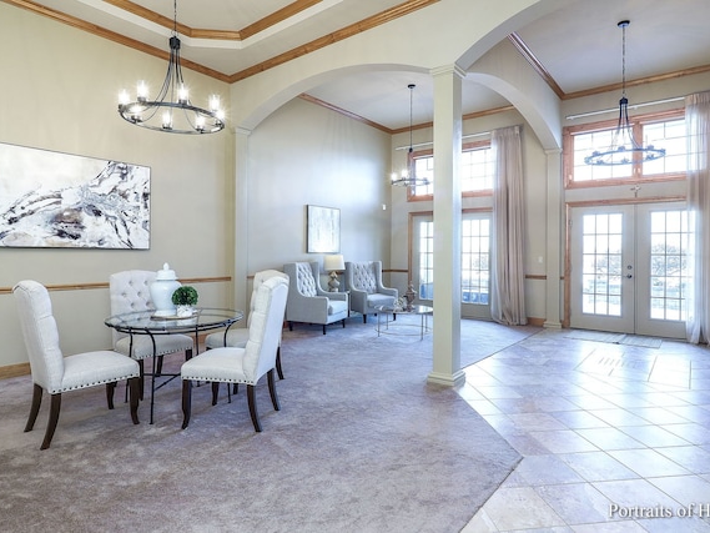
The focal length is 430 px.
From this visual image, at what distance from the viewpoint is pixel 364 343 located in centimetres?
582

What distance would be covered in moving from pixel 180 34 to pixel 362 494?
5171 mm

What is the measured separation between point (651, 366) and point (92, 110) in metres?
6.73

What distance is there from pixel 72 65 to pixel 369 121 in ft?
17.1

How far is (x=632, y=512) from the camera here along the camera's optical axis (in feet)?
6.59

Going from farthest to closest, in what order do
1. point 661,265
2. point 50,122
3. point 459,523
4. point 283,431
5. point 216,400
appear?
point 661,265 > point 50,122 > point 216,400 > point 283,431 > point 459,523

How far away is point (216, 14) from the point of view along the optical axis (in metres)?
4.65

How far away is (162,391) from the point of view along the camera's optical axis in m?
3.82

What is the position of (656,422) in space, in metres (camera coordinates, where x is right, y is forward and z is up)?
(2.21, 3.09, -1.14)

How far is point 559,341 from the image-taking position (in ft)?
19.7

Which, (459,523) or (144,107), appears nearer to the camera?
(459,523)

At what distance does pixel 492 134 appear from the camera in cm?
767

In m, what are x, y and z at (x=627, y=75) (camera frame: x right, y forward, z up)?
(3.97, 6.17, 2.78)

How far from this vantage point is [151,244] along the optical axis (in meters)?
5.24

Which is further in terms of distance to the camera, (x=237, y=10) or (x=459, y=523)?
(x=237, y=10)

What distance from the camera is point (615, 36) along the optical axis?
16.5 feet

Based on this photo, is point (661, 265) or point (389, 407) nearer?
point (389, 407)

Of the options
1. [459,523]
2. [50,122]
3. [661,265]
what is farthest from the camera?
[661,265]

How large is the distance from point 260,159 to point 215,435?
457cm

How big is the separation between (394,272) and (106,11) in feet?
21.5

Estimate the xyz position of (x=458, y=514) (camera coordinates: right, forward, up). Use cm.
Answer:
(49, 200, -117)

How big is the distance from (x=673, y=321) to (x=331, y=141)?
613 cm

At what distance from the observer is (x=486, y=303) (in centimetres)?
801
